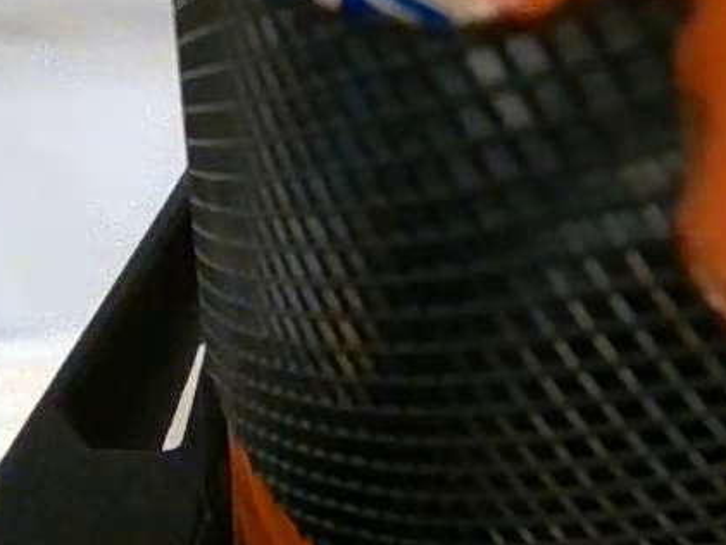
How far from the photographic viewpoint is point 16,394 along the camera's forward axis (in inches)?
21.74

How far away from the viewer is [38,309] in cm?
52.8

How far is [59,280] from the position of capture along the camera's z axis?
0.516 m

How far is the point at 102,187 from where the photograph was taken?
19.01 inches

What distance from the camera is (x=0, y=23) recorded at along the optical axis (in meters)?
0.426
